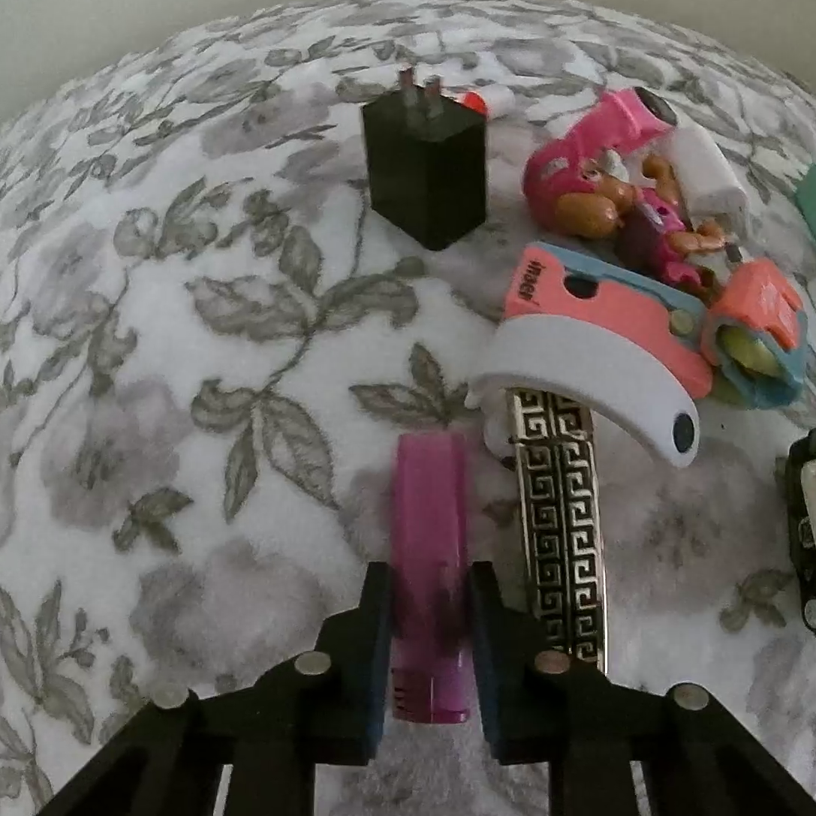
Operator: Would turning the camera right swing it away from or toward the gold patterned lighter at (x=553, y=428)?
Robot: toward
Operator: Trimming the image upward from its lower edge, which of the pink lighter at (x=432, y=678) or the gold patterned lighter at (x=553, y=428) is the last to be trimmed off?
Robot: the gold patterned lighter
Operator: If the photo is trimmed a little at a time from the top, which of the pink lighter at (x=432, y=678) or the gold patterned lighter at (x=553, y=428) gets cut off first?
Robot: the gold patterned lighter
